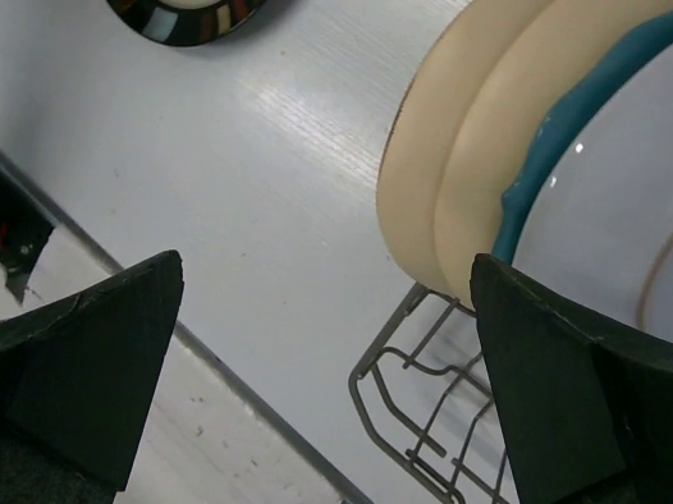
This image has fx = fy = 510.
- Horizontally speaking, would a leftward step take the gripper away from the dish rack at (453, 477)?
(A) No (B) Yes
- B
- The dark plate at (172, 26) won't move. To reach it, does the dish rack at (453, 477) go up or down in the image?
(A) down (B) up
- B
- Choose right or left: where is the dish rack at (453, 477) relative to the dark plate at (172, 26) in the photo?
(A) right (B) left
- A
- Moving 70 cm along the pointing direction, do the gripper's fingertips undershoot the dark plate at (172, 26)?
(A) Yes (B) No
- B
